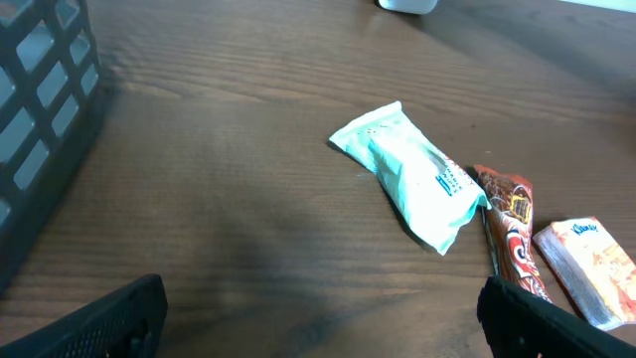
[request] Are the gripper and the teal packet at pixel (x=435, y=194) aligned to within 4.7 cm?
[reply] no
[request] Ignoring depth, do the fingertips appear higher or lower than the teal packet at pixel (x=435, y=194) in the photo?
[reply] lower
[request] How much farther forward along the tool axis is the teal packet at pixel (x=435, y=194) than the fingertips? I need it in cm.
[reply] 13.0 cm
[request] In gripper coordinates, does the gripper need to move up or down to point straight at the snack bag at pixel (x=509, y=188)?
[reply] down
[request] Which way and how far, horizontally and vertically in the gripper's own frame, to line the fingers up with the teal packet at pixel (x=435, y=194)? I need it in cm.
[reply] 8.3 cm right, then 3.8 cm down
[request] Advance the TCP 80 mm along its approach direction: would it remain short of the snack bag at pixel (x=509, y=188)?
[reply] yes
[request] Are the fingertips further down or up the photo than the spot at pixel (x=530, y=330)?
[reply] up
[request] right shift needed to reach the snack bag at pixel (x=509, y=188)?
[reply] yes
